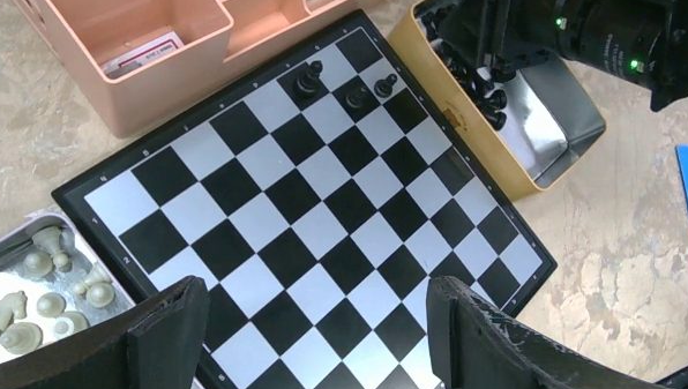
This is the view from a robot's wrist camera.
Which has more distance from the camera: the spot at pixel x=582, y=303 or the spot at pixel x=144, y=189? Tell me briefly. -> The spot at pixel x=582, y=303 is the more distant one.
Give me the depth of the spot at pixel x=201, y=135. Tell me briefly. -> The spot at pixel x=201, y=135 sits about 13.7 in away.
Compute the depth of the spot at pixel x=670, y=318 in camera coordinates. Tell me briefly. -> I'd estimate 19.2 in.
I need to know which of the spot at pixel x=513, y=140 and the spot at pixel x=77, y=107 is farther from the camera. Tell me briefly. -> It would be the spot at pixel x=513, y=140.
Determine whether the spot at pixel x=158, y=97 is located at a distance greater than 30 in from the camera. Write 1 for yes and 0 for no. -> 0
